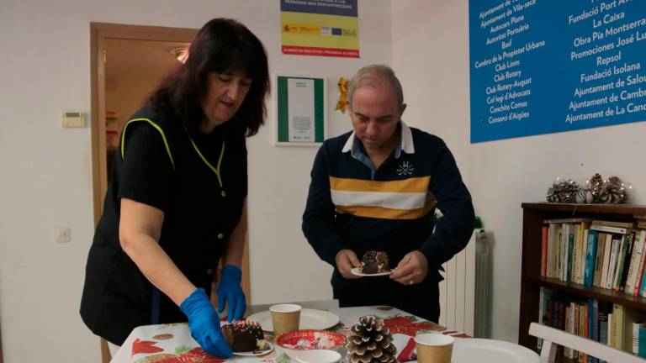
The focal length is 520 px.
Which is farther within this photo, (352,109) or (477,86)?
(477,86)

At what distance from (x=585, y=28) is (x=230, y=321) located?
1.69 meters

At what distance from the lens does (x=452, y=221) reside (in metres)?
1.56

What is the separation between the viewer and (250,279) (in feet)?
10.7

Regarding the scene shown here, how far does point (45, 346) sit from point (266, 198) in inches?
60.5

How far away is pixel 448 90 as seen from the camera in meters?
2.87

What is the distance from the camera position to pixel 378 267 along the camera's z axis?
1.46m

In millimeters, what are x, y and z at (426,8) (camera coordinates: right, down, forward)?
(624, -1039, 3105)

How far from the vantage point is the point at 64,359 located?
3020 millimetres

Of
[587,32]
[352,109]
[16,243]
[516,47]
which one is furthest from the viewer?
[16,243]

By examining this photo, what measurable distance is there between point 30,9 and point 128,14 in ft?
1.71

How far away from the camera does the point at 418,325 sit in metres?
1.25

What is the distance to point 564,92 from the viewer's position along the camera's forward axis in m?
2.06

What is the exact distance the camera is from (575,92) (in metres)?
2.01

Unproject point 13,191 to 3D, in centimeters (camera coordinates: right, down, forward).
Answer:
(-177, 6, 295)

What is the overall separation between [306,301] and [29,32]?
2.30m

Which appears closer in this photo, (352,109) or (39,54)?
(352,109)

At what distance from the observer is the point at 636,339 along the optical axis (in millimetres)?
1706

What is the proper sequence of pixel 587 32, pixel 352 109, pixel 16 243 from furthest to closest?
1. pixel 16 243
2. pixel 587 32
3. pixel 352 109

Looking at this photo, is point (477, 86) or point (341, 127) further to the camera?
point (341, 127)

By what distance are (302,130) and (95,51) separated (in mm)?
1316

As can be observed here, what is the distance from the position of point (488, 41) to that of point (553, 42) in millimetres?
424

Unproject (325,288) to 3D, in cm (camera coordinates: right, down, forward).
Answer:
(2, 71, 344)
